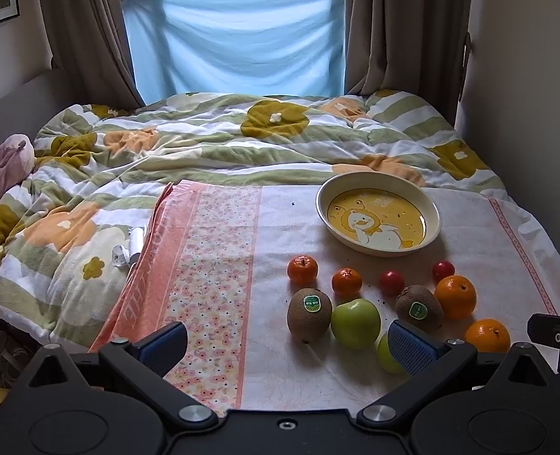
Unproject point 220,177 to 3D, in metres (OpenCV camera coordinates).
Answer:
(-0.182, -0.154, 0.939)

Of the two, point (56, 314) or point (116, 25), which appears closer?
point (56, 314)

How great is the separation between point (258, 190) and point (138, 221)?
0.431 m

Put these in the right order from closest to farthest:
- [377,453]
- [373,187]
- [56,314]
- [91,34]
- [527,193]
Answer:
[377,453], [373,187], [56,314], [527,193], [91,34]

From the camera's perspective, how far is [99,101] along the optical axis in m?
1.417

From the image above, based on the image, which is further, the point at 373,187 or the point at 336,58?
the point at 336,58

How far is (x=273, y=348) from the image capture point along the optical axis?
331 mm

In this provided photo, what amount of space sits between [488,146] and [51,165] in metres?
1.805

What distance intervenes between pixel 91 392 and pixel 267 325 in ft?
1.009

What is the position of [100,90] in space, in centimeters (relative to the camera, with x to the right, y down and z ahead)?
(-97.2, -76.3, 137.9)

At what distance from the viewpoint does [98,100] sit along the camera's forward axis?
1409mm

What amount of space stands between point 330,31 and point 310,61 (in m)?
0.202

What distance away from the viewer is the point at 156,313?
368 mm

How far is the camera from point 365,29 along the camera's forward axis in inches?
45.66

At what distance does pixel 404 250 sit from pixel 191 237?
31.5 centimetres

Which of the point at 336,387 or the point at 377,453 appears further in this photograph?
the point at 336,387

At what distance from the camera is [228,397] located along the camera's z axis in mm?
288

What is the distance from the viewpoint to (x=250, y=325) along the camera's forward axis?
1.167 ft

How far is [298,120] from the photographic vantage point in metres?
1.088

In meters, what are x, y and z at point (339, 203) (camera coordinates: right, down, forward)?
(0.098, -0.040, 0.511)

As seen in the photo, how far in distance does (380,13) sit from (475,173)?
0.805 m

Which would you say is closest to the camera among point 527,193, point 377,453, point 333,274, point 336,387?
point 377,453

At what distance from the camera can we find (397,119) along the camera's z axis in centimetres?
119.0
